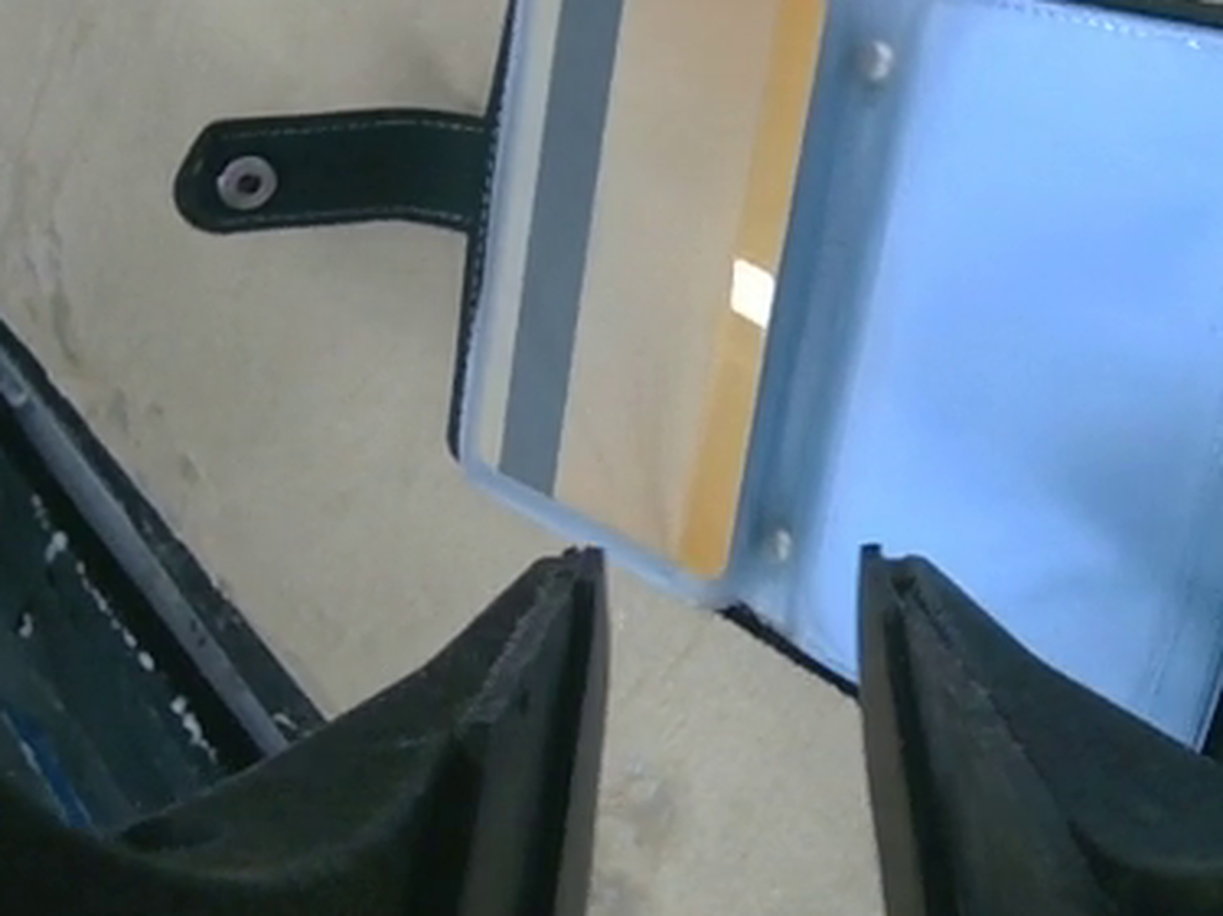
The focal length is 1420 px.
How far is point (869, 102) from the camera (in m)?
0.193
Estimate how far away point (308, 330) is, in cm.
29.9
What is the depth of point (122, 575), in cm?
36.5
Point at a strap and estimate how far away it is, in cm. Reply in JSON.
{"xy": [386, 164], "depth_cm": 25.1}
